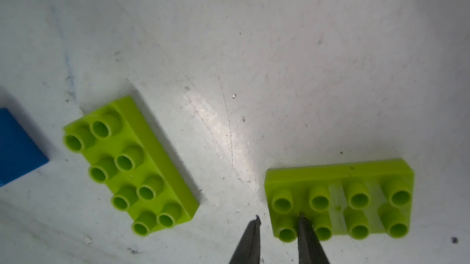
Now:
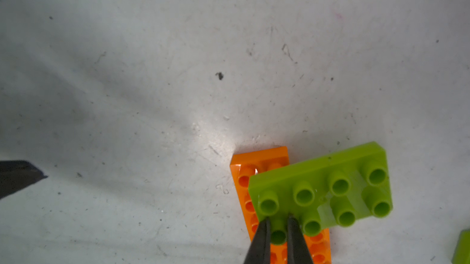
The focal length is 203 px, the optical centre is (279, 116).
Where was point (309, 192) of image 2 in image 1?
moved
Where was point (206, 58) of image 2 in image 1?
[448, 224]
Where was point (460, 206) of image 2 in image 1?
out of view
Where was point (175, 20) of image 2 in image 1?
[445, 191]
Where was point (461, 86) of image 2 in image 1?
out of view
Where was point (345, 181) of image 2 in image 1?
moved
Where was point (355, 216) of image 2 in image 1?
moved
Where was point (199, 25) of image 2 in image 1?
[462, 200]
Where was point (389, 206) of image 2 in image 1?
moved
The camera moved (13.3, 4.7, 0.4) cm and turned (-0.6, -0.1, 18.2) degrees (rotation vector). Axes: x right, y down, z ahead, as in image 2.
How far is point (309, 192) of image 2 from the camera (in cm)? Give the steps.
Match in image 1: it moved, so can't triangulate
Depth ≈ 9.1 cm
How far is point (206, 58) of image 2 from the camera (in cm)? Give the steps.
Match in image 1: (448, 224)
Lens distortion: small, but non-square pixels can throw off triangulation
Depth ≈ 9.8 cm
